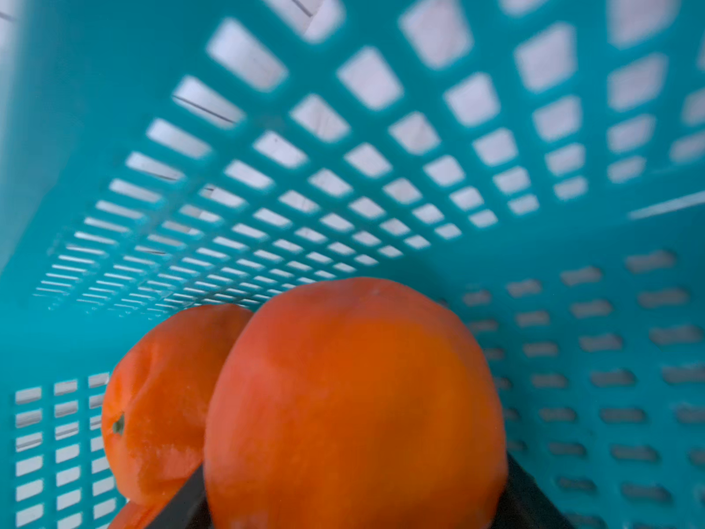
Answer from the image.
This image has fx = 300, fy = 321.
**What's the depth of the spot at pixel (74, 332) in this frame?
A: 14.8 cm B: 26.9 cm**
A

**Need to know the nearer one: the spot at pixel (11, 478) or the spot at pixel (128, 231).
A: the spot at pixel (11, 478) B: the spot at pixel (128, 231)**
B

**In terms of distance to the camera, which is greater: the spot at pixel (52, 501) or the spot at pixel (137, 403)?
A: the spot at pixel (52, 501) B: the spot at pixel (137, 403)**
A

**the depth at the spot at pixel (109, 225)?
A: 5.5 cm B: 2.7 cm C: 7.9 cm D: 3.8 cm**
C

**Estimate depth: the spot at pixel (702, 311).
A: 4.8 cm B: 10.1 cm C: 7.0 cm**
C

